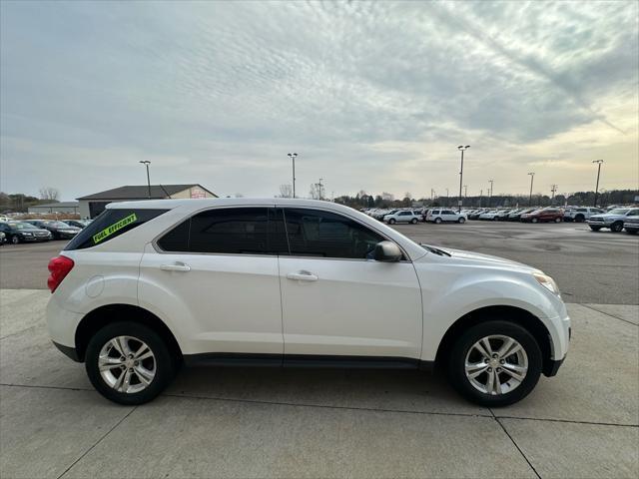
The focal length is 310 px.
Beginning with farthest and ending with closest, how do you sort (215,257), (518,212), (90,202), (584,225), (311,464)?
(90,202) → (518,212) → (584,225) → (215,257) → (311,464)

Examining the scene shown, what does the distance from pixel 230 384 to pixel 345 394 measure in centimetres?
114

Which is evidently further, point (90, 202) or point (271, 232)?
point (90, 202)

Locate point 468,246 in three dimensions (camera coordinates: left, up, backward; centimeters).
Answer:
(-637, -32, -1328)

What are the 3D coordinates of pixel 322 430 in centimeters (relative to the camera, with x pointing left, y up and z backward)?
(-3, -149, -243)

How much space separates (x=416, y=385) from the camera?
3.02m

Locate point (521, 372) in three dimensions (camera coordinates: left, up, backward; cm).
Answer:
(-173, -114, -266)

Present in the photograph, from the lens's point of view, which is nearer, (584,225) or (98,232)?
(98,232)

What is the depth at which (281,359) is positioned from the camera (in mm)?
2686

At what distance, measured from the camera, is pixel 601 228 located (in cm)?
2481

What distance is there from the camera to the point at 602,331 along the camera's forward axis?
166 inches

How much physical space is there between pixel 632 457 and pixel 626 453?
0.03 m

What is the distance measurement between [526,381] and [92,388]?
4.01m

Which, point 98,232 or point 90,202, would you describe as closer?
point 98,232

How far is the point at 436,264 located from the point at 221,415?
222 cm

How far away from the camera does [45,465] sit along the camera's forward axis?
211cm

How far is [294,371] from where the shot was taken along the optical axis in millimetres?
3301

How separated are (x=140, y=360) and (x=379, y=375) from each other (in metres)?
2.29

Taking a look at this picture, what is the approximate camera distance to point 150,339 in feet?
8.80

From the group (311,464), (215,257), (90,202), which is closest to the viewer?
(311,464)

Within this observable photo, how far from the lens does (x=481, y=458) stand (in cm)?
215

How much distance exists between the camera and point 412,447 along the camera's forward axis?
2.24 meters

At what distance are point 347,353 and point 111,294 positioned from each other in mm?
2067
